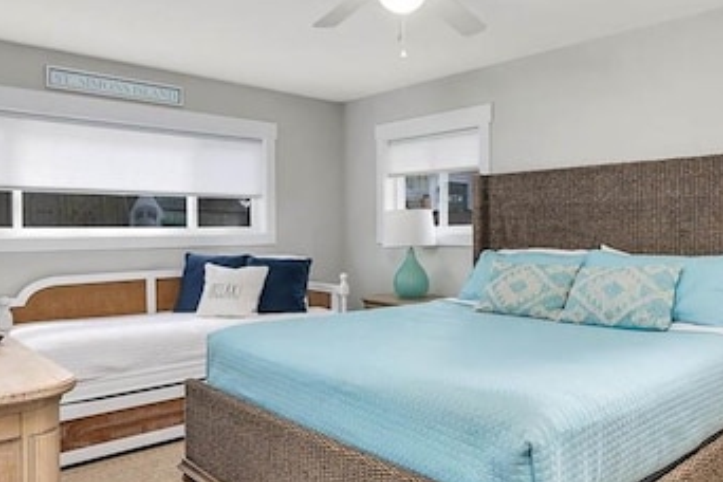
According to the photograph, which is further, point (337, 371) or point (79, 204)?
point (79, 204)

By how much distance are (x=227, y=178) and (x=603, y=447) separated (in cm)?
409

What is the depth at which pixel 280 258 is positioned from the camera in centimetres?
463

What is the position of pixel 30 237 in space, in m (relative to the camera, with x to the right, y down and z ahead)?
(-2.14, -0.01, 4.26)

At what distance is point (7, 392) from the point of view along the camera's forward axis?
1.24m

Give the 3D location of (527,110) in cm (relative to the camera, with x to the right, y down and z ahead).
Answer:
(116, -90, 416)

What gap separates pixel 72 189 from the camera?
14.7ft

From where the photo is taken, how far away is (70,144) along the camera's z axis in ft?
14.6

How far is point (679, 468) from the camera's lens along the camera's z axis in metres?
1.91

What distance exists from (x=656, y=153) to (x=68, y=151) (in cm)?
385

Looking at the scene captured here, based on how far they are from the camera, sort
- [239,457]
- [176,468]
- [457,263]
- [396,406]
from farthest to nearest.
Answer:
[457,263], [176,468], [239,457], [396,406]

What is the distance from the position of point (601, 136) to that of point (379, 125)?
215 centimetres

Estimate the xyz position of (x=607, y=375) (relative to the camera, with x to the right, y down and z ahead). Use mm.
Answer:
(781, 425, 1828)

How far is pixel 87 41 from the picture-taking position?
410 cm

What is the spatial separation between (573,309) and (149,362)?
2.43 meters

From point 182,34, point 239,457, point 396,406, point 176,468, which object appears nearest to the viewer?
point 396,406

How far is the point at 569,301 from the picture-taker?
3.01 meters

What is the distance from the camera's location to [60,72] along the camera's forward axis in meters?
4.35

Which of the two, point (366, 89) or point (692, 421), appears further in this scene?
point (366, 89)

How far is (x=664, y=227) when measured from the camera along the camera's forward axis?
3.30 meters

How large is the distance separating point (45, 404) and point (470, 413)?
100cm

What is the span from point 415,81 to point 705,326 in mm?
3041

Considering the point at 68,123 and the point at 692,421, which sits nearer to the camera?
the point at 692,421
